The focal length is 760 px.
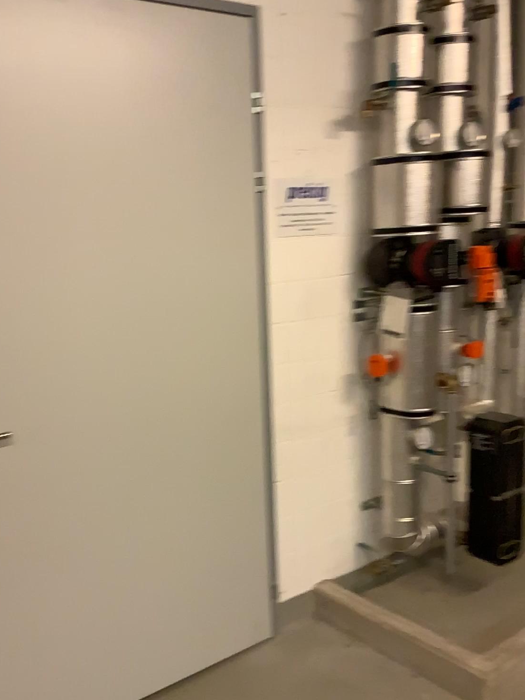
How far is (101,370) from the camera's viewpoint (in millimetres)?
2299

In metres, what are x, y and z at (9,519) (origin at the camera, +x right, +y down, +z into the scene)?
(-0.73, 0.49, 2.15)

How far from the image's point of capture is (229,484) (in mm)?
2679

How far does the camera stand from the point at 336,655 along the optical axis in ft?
8.98

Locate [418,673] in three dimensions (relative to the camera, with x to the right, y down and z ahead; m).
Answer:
(0.54, 1.12, 2.61)

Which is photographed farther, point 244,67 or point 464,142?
point 464,142

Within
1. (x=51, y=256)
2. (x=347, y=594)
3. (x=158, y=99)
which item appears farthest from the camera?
(x=347, y=594)

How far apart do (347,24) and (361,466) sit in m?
1.70

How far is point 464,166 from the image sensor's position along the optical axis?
2.92m

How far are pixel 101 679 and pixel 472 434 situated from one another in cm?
166

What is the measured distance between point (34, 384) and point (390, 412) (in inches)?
54.5

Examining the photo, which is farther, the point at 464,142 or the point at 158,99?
the point at 464,142

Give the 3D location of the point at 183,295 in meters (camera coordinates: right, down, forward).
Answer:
(-0.26, -0.18, 2.46)

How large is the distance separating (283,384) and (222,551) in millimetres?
643

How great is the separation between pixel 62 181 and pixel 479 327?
6.58ft

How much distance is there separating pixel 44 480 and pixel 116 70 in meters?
1.21

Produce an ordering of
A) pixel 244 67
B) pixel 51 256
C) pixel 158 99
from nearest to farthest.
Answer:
pixel 51 256 < pixel 158 99 < pixel 244 67

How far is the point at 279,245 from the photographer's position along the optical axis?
2709mm

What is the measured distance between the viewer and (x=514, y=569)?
340cm

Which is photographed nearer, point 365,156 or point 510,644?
point 510,644

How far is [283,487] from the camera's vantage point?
9.37 ft

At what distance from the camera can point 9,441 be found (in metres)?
2.12

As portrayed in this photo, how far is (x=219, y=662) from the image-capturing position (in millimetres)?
2706
